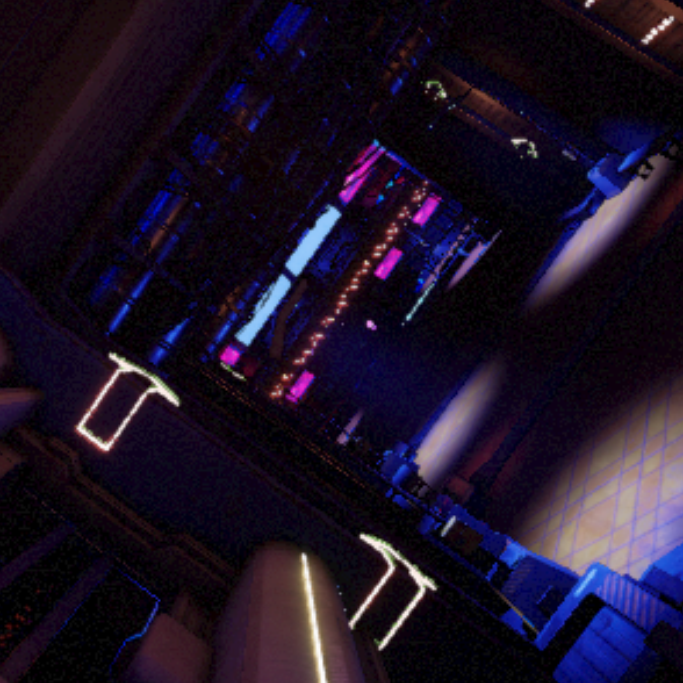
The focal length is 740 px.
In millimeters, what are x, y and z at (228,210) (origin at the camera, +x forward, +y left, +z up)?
(12844, 2034, 2272)

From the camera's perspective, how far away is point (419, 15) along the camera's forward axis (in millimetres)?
14085

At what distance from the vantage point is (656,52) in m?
20.4

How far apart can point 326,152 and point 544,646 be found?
8.30 meters

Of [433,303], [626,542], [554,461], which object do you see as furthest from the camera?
[433,303]

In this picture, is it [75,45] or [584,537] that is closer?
[75,45]

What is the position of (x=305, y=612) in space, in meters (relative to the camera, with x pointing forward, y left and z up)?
(6.17, 0.34, -2.25)

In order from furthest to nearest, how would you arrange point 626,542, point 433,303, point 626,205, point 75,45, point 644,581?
point 433,303 → point 626,205 → point 626,542 → point 644,581 → point 75,45

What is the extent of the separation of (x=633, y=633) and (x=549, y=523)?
14.6ft

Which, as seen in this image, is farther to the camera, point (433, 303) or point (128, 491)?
point (433, 303)

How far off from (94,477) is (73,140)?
13.4ft

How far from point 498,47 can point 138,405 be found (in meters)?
21.0

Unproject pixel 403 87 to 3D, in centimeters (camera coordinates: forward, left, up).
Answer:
(2284, -157, 744)

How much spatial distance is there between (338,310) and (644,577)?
48.3 meters

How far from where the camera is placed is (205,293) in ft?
41.4

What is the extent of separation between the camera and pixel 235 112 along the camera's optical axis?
40.0 feet

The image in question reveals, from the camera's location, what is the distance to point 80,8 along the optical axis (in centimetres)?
816

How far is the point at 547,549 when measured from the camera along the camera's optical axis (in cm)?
1382

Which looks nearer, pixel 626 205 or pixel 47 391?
pixel 47 391

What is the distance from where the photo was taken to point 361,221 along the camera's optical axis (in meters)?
46.5

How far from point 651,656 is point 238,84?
9831 mm

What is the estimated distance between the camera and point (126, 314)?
12.1 metres

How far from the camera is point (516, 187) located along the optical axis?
35.0m
